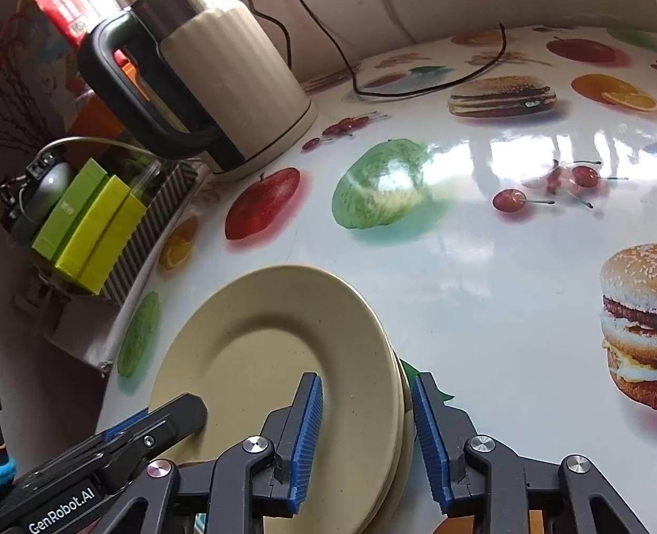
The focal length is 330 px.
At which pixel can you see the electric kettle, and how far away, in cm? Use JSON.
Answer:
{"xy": [225, 80], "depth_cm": 26.2}

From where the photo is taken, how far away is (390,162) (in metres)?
0.224

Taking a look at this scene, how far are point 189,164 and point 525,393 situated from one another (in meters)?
0.508

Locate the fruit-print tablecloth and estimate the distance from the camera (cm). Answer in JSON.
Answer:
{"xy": [496, 266], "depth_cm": 14.0}

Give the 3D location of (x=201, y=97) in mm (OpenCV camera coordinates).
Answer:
(-124, -163, 264)

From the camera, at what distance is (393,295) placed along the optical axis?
161mm

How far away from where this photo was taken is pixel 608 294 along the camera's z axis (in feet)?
0.336

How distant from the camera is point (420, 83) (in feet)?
0.936

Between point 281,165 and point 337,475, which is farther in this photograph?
point 281,165

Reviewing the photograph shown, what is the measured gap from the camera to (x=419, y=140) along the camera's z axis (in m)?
0.224

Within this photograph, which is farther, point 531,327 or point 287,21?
point 287,21

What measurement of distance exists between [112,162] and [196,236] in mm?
273

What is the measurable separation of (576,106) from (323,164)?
21.4 cm

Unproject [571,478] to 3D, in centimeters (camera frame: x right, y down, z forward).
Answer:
(5.6, 4.9, 4.8)

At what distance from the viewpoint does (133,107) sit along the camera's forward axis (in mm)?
206

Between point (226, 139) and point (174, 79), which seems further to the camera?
point (226, 139)

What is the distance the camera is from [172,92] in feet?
0.827

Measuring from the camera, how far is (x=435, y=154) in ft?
0.678

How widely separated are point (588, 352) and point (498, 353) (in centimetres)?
4.0
